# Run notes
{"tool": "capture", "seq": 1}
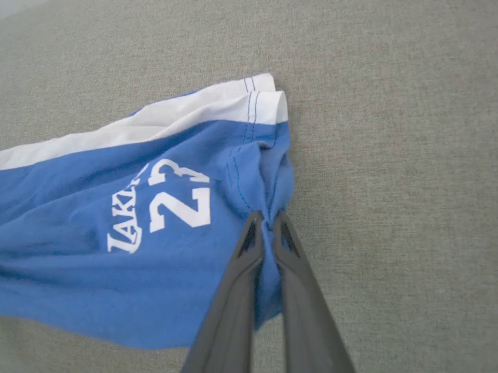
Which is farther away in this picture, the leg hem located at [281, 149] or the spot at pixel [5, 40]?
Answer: Farther: the spot at pixel [5, 40]
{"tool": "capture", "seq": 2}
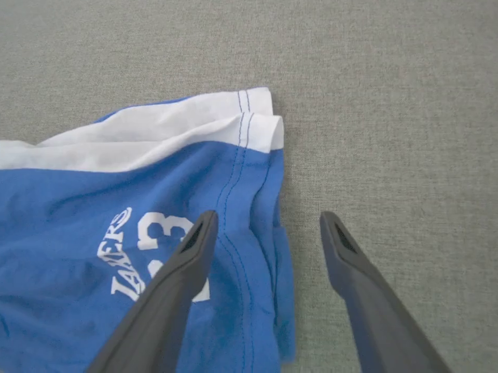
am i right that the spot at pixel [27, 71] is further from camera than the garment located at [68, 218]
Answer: Yes.
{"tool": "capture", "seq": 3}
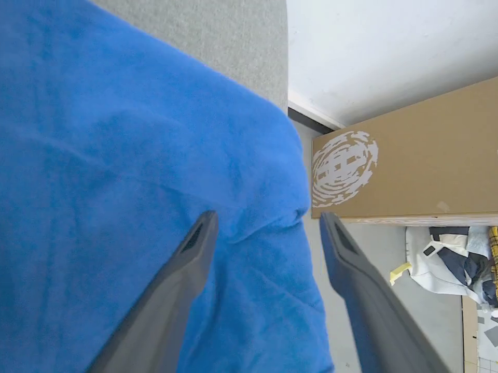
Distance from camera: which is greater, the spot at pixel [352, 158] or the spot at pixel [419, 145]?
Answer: I think the spot at pixel [352, 158].
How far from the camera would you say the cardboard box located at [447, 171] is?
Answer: 44.3cm.
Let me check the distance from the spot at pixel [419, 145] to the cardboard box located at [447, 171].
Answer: I'd say 8.4cm.
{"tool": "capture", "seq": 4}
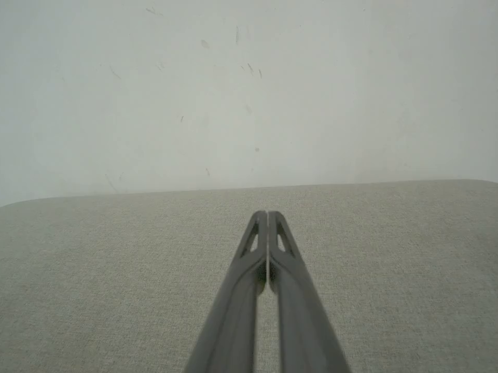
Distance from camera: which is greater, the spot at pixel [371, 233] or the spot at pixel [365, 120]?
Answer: The spot at pixel [365, 120] sits farther back.
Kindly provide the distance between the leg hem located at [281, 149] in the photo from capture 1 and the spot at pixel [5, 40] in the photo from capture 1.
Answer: That's roughly 47.0cm.
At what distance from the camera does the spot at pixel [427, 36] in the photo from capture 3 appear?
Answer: Estimated at 41.3cm.
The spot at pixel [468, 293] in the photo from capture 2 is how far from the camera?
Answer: I'd estimate 10.6cm.
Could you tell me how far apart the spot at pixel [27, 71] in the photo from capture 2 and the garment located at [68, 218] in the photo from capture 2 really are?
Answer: About 18.4cm, straight-line.
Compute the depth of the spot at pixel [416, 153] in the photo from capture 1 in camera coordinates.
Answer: It's 14.4cm away.
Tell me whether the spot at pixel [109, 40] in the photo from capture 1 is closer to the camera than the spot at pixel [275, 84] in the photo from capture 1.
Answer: No.
